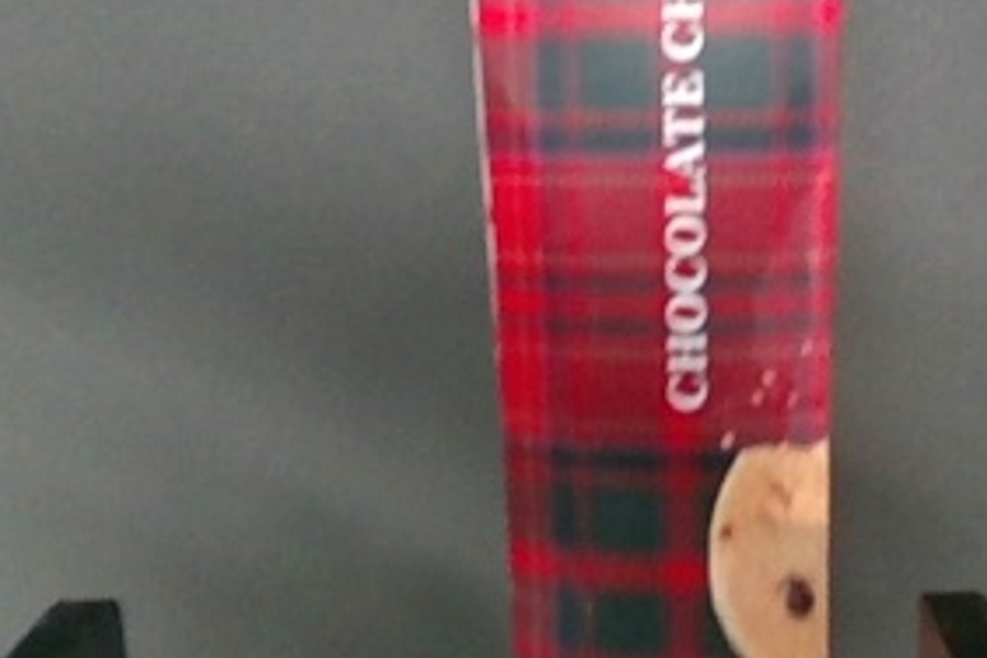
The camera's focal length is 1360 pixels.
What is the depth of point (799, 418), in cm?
18.1
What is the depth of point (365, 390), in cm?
24.3
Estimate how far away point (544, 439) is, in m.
0.186
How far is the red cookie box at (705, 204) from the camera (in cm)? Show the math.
True size: about 4.6 cm
Edges: (488, 204), (834, 204)
Apparent size = 834 - 488 = 346 px
Distance from the camera = focal length * true size / apparent size = 1360 * 4.6 / 346 = 18.1 cm
